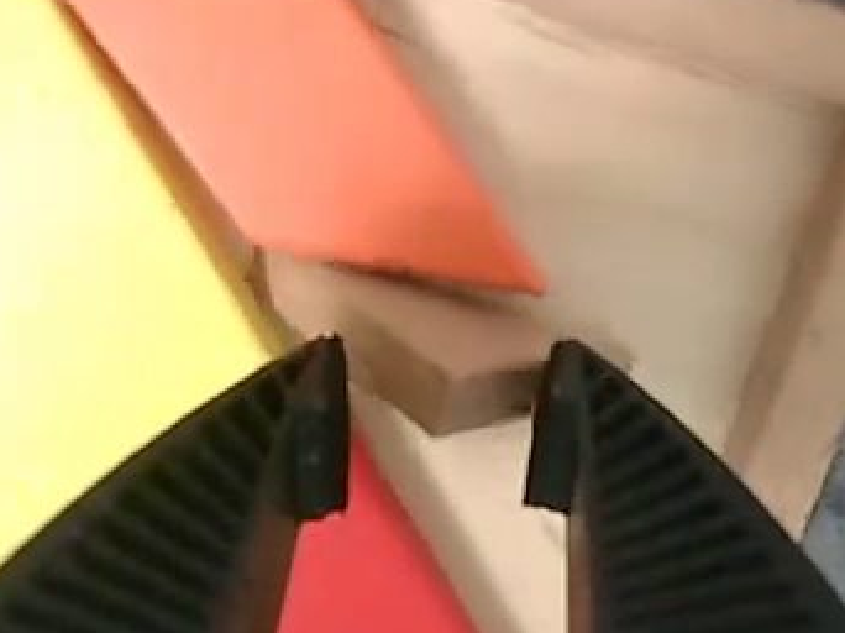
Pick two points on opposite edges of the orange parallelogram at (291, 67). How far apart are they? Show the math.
True size ≈ 2.6 cm
Edge pixels: (184, 152), (363, 12)
Apparent size = √((363 − 184)² + (152 − 12)²) = 227 px
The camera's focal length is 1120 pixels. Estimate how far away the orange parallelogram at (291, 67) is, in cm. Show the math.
Distance = focal length × true size / apparent size = 1120 × 2.6 / 227 = 12.8 cm
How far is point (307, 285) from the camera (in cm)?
13.6
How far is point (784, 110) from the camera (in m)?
0.135
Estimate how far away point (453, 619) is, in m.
0.145
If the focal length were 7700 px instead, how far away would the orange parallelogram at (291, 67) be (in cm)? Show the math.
Distance = focal length × true size / apparent size = 7700 × 2.6 / 227 = 88.2 cm
